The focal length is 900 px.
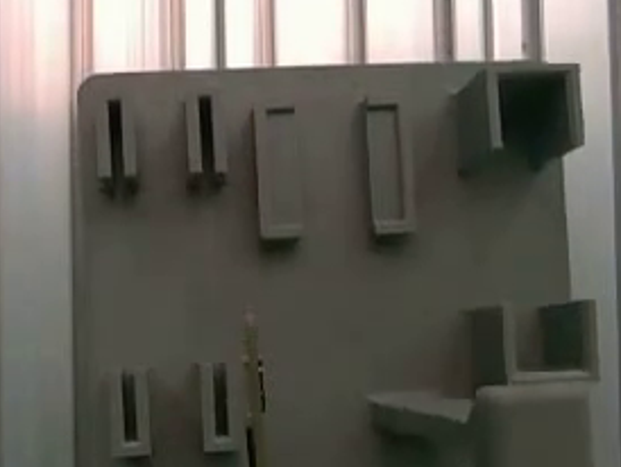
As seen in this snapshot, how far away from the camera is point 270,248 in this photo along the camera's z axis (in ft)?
1.25

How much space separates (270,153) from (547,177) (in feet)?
0.40

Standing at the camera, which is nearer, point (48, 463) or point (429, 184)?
point (48, 463)

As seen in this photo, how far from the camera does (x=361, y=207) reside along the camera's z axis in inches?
15.32

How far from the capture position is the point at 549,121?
0.39 metres

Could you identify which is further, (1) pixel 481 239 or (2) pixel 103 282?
(1) pixel 481 239

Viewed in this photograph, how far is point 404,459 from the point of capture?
37.8 centimetres

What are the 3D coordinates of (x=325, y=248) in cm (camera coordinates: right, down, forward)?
(0.6, 0.7, 38.5)

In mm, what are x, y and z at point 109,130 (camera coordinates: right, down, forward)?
(-80, -41, 357)

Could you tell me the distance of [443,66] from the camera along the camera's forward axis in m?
0.41

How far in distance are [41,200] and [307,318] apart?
0.403 ft

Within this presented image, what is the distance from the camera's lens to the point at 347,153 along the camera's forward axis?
39.2cm

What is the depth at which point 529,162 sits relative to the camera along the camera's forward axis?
1.327 feet

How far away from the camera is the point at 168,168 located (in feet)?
1.25

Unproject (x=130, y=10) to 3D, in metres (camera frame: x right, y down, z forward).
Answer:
(-0.079, -0.096, 0.396)

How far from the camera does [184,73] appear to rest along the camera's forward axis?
387mm

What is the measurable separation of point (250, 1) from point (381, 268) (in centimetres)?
13.0

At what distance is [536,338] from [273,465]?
0.408ft

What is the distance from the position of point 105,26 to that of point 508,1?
179 millimetres

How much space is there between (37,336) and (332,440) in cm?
13.2
